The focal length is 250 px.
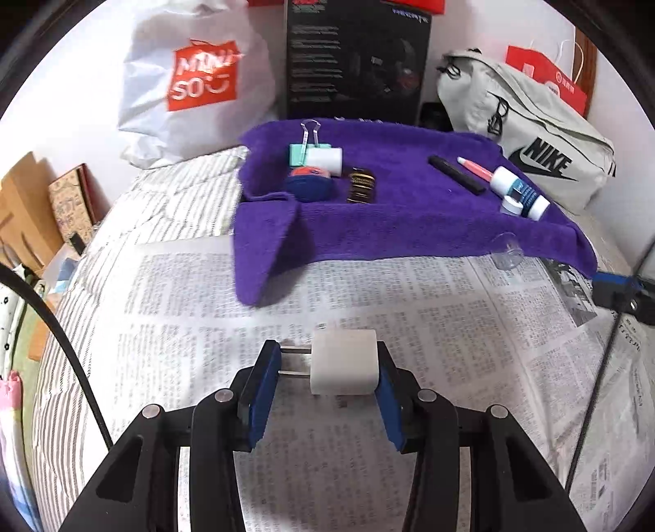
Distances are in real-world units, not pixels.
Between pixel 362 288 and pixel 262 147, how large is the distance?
0.550 feet

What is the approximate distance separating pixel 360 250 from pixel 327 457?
12.0 cm

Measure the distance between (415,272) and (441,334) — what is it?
0.154ft

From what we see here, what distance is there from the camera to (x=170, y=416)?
65mm

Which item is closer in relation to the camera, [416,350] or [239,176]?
[416,350]

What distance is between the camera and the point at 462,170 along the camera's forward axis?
26.8 centimetres

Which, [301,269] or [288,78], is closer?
[301,269]

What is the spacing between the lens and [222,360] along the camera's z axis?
0.12 m

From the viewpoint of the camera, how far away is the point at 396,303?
0.477ft

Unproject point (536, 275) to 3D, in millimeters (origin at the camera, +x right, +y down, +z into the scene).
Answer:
(191, -8, 165)

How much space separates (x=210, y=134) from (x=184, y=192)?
0.317ft

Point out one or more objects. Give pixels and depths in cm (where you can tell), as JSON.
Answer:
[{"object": "black box", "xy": [356, 61]}, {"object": "newspaper", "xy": [450, 336], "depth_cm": 13.2}, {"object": "white Miniso bag", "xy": [197, 86], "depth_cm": 18.7}, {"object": "white cylinder", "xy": [326, 161], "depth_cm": 20.7}, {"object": "grey Nike bag", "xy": [532, 135]}, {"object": "white charger plug", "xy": [344, 362], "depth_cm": 9.7}]

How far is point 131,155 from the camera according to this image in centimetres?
24.6

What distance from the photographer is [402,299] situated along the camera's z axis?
14.7cm

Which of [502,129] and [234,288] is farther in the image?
[502,129]

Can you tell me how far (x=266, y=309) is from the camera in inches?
5.49

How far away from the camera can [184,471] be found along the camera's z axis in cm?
7.8

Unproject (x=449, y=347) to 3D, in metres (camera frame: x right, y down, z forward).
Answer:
(0.071, 0.036, 0.127)
